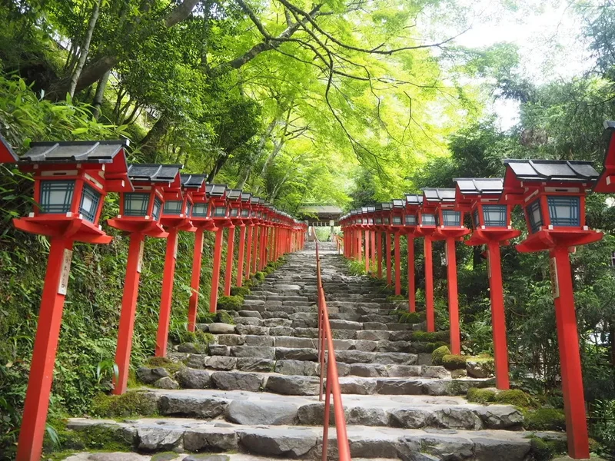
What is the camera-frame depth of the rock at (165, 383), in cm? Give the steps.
Opposite edges: (153, 384), (179, 386)
Real size parallel to the image plane ≈ 34.4 cm
Apparent size = √((179 - 153)² + (386 - 384)²) = 26 px
Focal length ≈ 430 px
Depth = focal length × real size / apparent size = 430 × 34.4 / 26 = 568.9 cm
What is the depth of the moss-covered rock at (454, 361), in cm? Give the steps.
Opposite edges: (441, 362), (466, 361)
Real size parallel to the image plane ≈ 38.5 cm
Apparent size = √((466 - 441)² + (362 - 361)²) = 25 px
Depth = focal length × real size / apparent size = 430 × 38.5 / 25 = 662.2 cm
